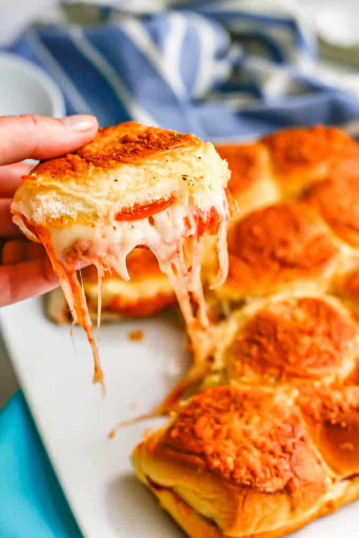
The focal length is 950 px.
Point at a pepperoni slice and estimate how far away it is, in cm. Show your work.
Location: (143, 210)
Opposite edges: (115, 218), (172, 200)
Size in pixels = √((172 - 115)² + (218 - 200)²) = 60 px
Physical size ≈ 1.8 cm
Depth = focal length · physical size / size in pixels = 950 · 1.8 / 60 = 28.5 cm
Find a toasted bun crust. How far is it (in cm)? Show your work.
Location: (121, 176)
Opposite edges: (15, 197), (225, 162)
Size in pixels = √((225 - 15)² + (197 - 162)²) = 213 px
Physical size ≈ 6.5 cm
Depth = focal length · physical size / size in pixels = 950 · 6.5 / 213 = 29.0 cm
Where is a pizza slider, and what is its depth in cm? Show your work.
Location: (130, 212)
Opposite edges: (13, 218), (226, 205)
Size in pixels = √((226 - 13)² + (218 - 205)²) = 213 px
Physical size ≈ 6.5 cm
Depth = focal length · physical size / size in pixels = 950 · 6.5 / 213 = 29.0 cm
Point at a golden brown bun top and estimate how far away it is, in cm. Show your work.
Location: (118, 149)
Opposite edges: (34, 170), (192, 134)
Size in pixels = √((192 - 34)² + (170 - 134)²) = 162 px
Physical size ≈ 5.1 cm
Depth = focal length · physical size / size in pixels = 950 · 5.1 / 162 = 29.9 cm
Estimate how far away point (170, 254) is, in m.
0.30
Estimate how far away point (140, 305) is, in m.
0.39
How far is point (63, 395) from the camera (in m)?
0.37
